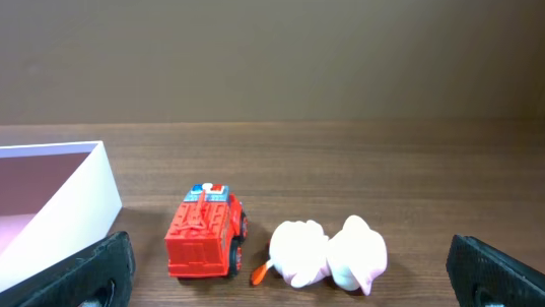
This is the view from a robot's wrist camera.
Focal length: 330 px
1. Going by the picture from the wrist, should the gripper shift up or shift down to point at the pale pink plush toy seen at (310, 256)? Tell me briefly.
Shift down.
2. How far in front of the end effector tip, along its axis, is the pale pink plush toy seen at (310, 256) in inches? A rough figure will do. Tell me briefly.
About 6 inches, forward only.
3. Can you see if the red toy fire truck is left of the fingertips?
yes
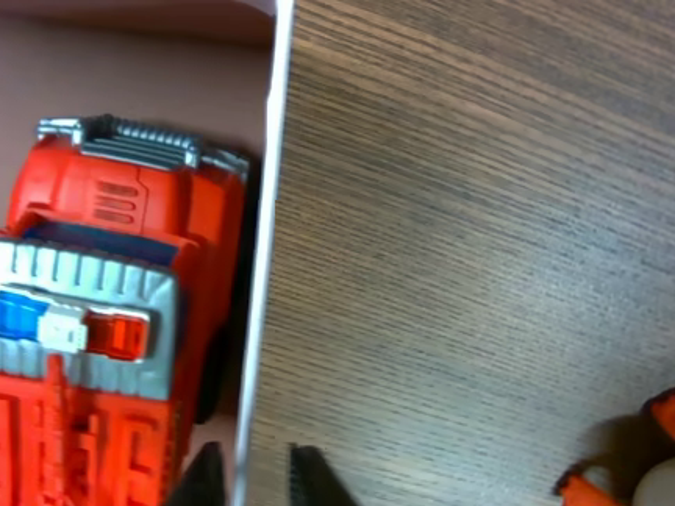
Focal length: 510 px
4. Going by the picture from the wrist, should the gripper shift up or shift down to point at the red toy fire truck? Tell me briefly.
Shift up.
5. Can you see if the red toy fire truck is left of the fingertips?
yes
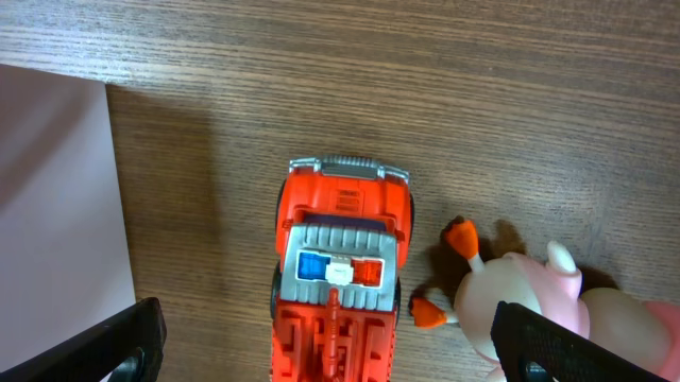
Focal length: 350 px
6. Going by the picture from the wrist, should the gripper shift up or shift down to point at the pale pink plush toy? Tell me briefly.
Shift down.
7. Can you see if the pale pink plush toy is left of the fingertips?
no
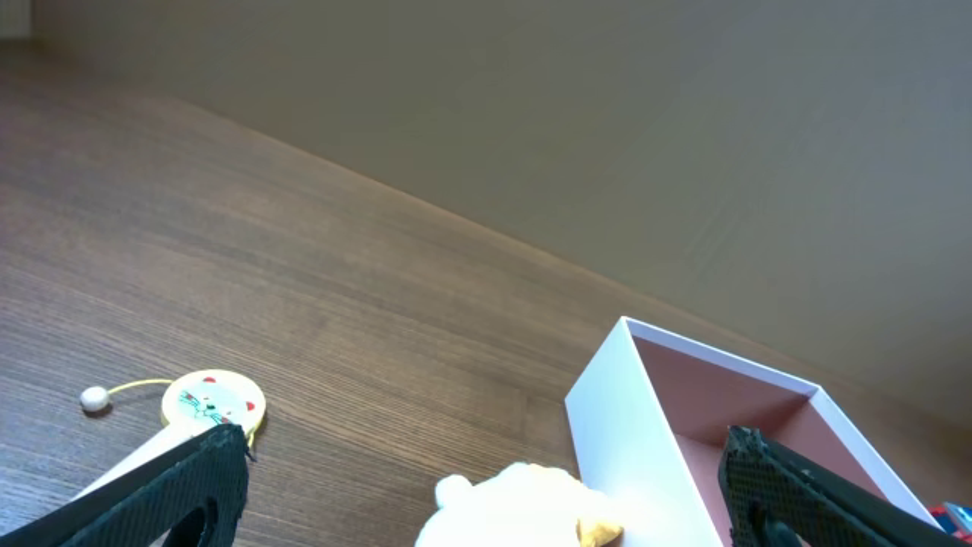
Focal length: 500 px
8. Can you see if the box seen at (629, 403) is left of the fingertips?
no
